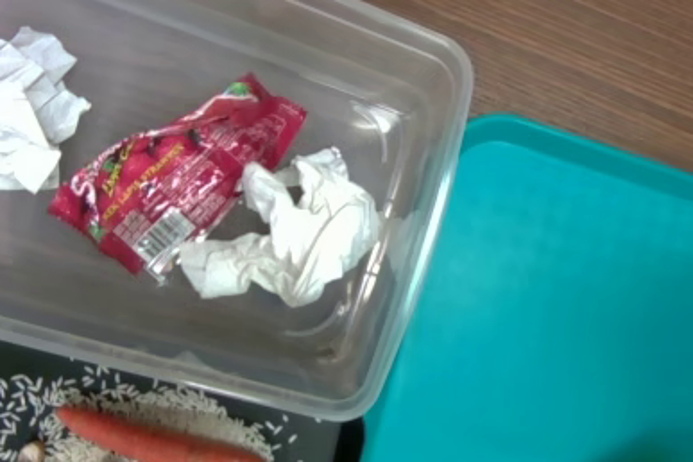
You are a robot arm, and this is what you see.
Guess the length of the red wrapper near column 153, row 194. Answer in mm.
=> ~124 mm
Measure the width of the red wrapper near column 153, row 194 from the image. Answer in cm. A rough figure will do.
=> ~6 cm
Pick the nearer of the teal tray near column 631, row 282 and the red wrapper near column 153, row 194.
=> the red wrapper
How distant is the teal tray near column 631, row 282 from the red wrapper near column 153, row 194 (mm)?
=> ~309 mm
